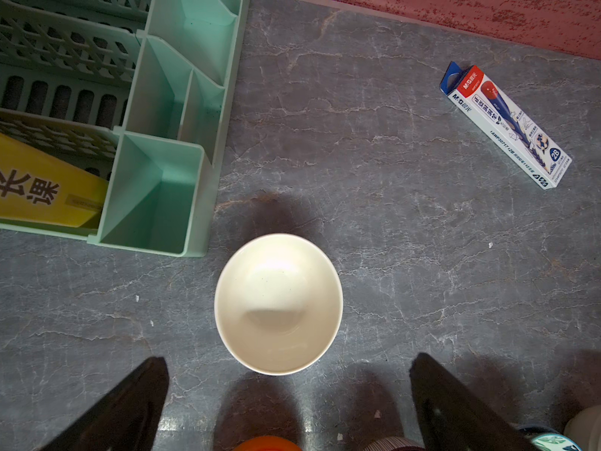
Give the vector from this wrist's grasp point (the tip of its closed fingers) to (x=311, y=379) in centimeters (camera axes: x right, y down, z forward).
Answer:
(1.7, 10.9, 18.7)

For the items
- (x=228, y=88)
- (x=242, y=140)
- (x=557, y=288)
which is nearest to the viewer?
(x=228, y=88)

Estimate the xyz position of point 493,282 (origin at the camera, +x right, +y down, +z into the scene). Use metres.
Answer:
(0.243, 0.068, 0.335)

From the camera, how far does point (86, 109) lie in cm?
26.8

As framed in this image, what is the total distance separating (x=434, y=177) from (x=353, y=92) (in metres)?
0.146

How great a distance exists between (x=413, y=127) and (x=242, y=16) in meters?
0.243

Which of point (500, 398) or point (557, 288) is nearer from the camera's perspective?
point (500, 398)

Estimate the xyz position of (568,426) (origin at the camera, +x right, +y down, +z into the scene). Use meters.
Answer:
(0.329, 0.232, 0.330)

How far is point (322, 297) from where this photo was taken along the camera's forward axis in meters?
0.259

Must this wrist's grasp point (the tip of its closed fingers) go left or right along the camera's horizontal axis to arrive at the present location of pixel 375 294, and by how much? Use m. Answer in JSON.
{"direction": "right", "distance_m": 0.093}

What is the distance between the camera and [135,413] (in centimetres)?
7.5

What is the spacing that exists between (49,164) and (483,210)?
1.434 ft

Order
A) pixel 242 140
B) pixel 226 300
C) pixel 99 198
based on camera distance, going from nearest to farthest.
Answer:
pixel 99 198
pixel 226 300
pixel 242 140

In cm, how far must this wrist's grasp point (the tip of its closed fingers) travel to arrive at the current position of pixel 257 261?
17.2

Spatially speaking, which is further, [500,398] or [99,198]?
[500,398]

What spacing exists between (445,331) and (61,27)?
0.479 metres

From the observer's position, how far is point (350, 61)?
13.13 inches

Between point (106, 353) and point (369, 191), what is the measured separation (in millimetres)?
332

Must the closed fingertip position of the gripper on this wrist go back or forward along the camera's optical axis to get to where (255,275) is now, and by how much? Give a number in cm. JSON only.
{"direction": "forward", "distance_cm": 17.7}

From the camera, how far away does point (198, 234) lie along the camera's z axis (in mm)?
222

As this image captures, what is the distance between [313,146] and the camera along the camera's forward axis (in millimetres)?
312

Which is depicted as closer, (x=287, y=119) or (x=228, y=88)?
(x=228, y=88)

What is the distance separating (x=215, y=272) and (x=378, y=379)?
21.7cm

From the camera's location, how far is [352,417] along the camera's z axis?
285 mm

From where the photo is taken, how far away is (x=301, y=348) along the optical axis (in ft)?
0.801

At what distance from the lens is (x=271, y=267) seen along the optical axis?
276mm

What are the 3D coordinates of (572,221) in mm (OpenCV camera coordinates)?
(372, -5, 366)
